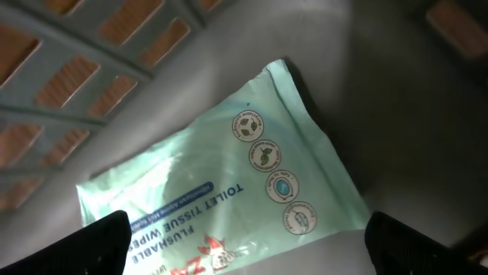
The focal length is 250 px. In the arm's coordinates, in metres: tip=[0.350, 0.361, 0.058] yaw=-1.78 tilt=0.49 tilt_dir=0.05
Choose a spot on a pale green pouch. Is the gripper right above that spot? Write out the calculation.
Pale green pouch: at (238, 190)
Where the gripper would land: (247, 215)
Offset right in the picture ≈ -0.004 m
Offset up in the picture ≈ 0.010 m
Picture right, in the arm's axes = (cos(yaw), sin(yaw)) = (cos(-1.78), sin(-1.78)) = (-0.208, -0.978)
Picture up, in the arm's axes = (-sin(yaw), cos(yaw)) = (0.978, -0.208)
Move = offset right * picture right + offset up * picture up = -0.004 * (-0.208, -0.978) + 0.010 * (0.978, -0.208) = (0.011, 0.002) m
New position = tip + move = (0.350, 0.361) + (0.011, 0.002) = (0.361, 0.363) m
Length of the move = sqrt(0.011^2 + 0.002^2) = 0.011 m
Lined up (within 0.02 m)? 0.011 < 0.02, so yes
